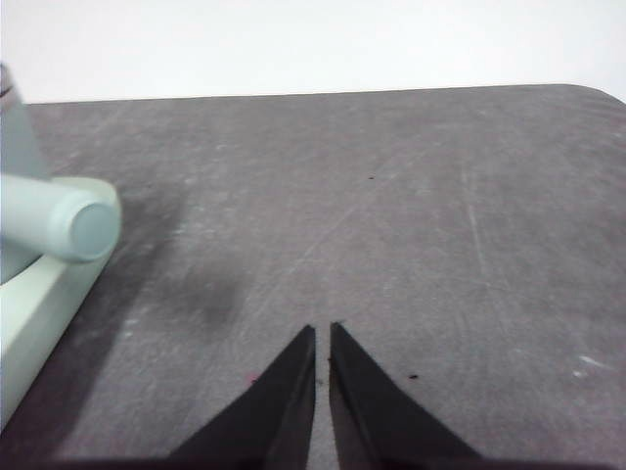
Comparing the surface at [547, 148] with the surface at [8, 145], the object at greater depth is the surface at [547, 148].
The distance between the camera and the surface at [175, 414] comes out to 0.233 m.
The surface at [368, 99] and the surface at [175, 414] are 0.537 m apart.
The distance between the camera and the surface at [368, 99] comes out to 0.657 m.
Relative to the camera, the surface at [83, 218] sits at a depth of 0.178 m.
